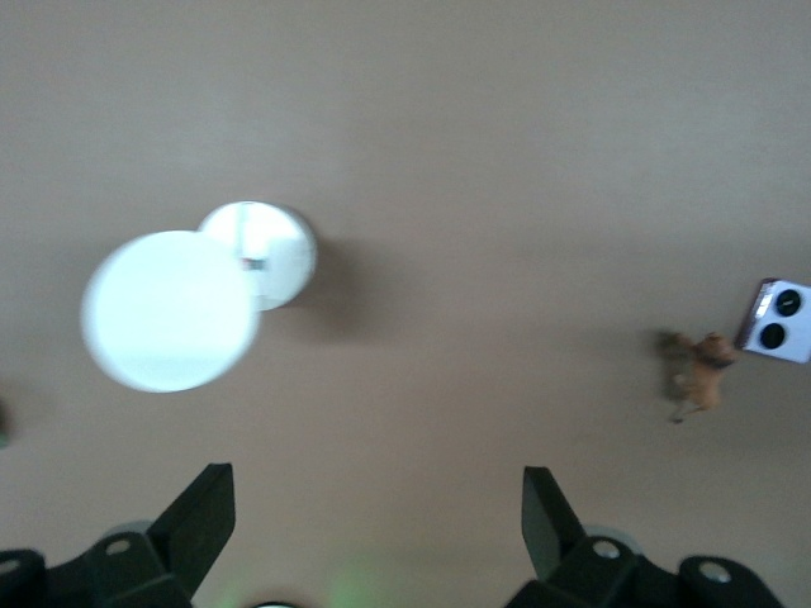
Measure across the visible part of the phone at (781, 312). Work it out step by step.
Real size ≈ 8.6 cm
Edges: (771, 356), (788, 282)
Apparent size = √((788 - 771)² + (356 - 282)²) = 76 px
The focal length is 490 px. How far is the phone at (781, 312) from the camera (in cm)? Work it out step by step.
Distance from the camera = focal length × real size / apparent size = 490 × 8.6 / 76 = 55.4 cm
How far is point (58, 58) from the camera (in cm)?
50.9
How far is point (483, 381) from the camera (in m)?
0.586
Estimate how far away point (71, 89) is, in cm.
51.6
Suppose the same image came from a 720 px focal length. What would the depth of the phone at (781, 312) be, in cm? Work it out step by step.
Distance from the camera = focal length × real size / apparent size = 720 × 8.6 / 76 = 81.5 cm
